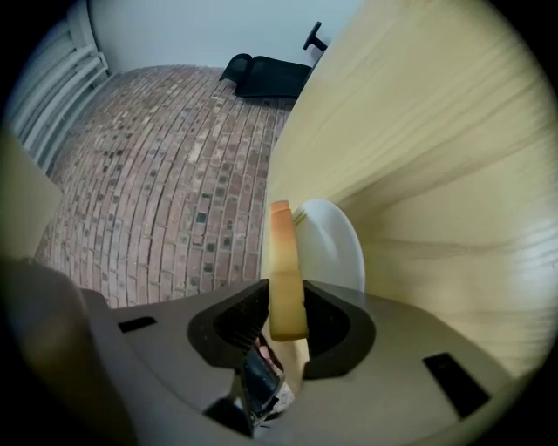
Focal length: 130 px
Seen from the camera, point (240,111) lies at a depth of 0.685 metres.
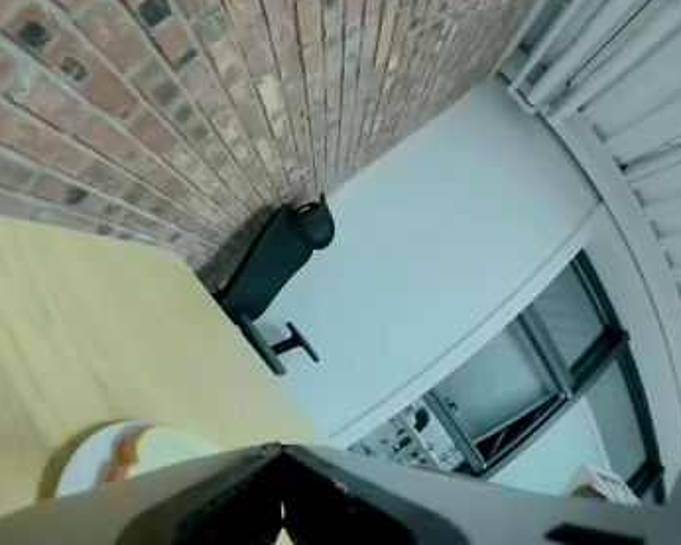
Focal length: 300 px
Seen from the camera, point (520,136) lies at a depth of 1.737 metres.
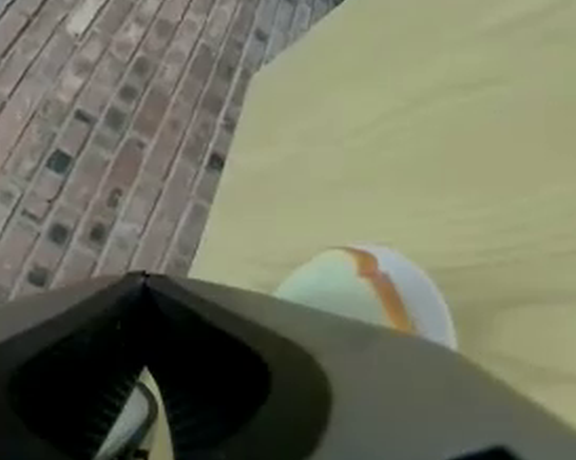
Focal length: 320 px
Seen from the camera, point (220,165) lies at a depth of 0.688 metres.
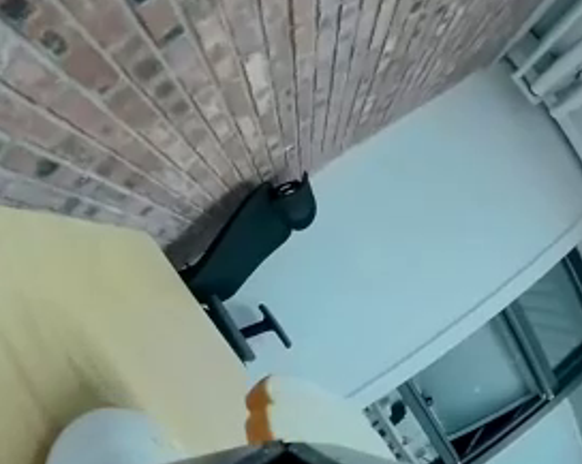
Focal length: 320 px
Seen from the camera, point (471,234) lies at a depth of 1.613 metres.
